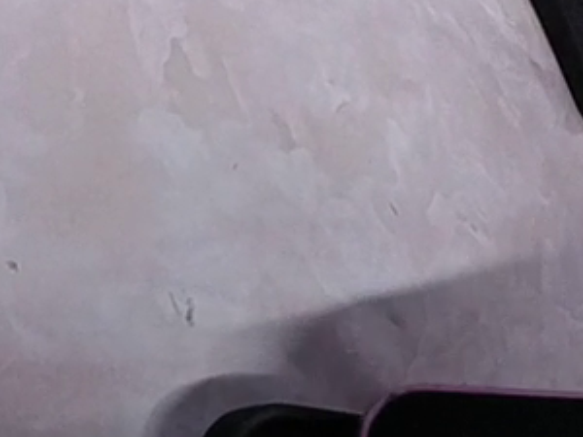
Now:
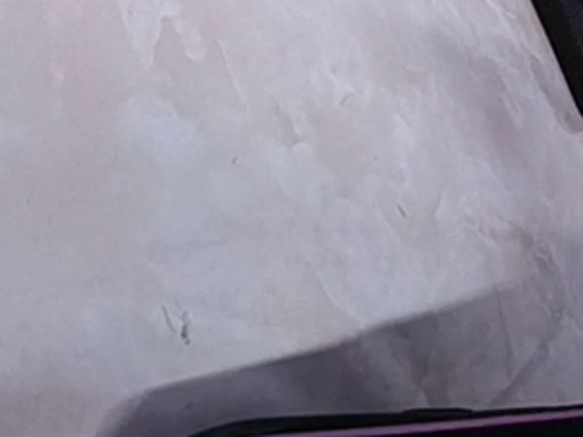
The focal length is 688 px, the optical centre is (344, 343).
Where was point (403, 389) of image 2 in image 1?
[392, 371]
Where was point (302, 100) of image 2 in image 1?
[300, 109]
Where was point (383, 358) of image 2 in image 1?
[374, 343]
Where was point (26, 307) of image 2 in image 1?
[52, 292]
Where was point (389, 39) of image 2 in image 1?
[386, 50]
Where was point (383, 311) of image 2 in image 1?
[374, 300]
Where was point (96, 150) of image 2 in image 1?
[112, 158]
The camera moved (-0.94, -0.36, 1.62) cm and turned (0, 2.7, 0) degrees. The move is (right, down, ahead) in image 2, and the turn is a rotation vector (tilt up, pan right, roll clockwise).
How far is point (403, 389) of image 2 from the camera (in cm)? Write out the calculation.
In image 1: (392, 371)
Lens distortion: small
With the camera's turn undone = (392, 371) rotated by (0, -2.7, 0) degrees = (360, 371)
Shift in x = 360 - 403 = -43 px
Pixels from centre = 360 - 344 = 16 px
Depth = (focal length * move right - pixels from centre * move ahead) / shift = (688 * (-0.94) - 16 * 1.62) / (-43) = (-646.72 - 25.92) / (-43) = -672.64 / (-43) = 15.6 cm
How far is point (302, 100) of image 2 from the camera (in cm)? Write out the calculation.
In image 1: (300, 109)
Lens distortion: too large to triangulate
Estimated depth ~ 15.0 cm
